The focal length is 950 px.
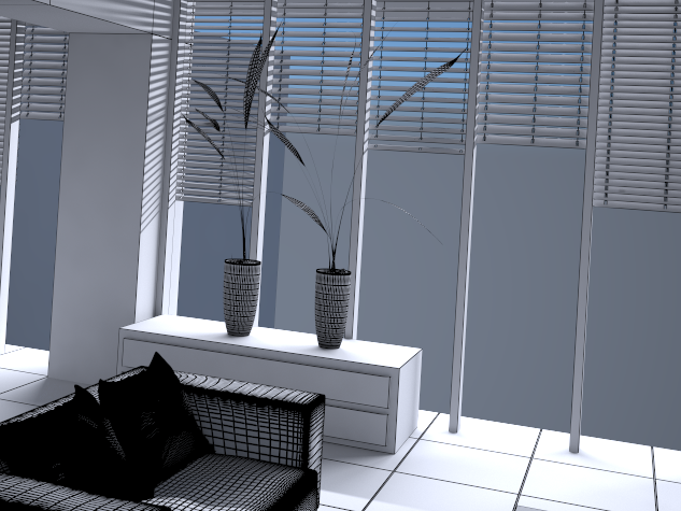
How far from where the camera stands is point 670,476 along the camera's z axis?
521 centimetres

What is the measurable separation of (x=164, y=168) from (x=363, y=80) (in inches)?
56.3

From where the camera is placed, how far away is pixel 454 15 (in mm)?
6563

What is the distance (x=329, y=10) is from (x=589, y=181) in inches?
91.5

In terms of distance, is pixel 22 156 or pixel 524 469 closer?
pixel 524 469

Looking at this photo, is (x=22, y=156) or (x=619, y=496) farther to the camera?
(x=22, y=156)

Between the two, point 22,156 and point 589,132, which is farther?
point 22,156

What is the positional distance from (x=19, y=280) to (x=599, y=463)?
30.7 feet

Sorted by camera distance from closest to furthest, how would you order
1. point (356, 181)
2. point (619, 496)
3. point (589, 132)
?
point (619, 496) < point (589, 132) < point (356, 181)

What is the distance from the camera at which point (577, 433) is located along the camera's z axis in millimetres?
5460

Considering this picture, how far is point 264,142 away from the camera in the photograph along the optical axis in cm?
584

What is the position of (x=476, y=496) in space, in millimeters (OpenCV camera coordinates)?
(620, 1105, 4651)

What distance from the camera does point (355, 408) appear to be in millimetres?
5200

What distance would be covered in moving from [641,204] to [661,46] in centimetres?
87

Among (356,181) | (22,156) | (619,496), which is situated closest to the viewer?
(619,496)

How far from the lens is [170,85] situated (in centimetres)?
598

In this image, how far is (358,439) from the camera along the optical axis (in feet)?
17.0

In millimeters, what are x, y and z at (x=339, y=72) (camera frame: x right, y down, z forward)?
(-4, -1128, 5793)

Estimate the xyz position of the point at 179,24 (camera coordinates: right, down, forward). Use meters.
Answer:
(-1.03, -1.48, 5.93)

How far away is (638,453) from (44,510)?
12.6ft

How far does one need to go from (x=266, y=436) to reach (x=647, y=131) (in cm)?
281

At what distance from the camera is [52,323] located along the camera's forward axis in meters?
6.06

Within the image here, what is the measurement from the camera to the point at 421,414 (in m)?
5.97
